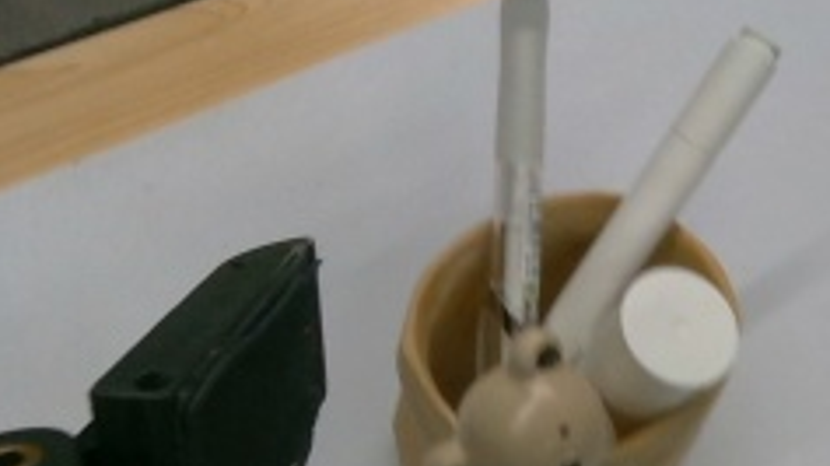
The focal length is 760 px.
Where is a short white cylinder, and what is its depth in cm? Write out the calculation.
Pixel: (667, 338)
Edges: (620, 303), (704, 387)
Span in the image = sqrt((704 - 620)^2 + (387 - 303)^2) = 119 px
Actual span ≈ 2.3 cm
Depth = focal length * actual span / span in the image = 760 * 2.3 / 119 = 14.7 cm
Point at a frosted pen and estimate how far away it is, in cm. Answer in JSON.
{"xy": [740, 71], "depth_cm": 16.6}
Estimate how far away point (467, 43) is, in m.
0.34
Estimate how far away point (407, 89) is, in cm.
32.1
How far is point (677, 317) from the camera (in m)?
0.15
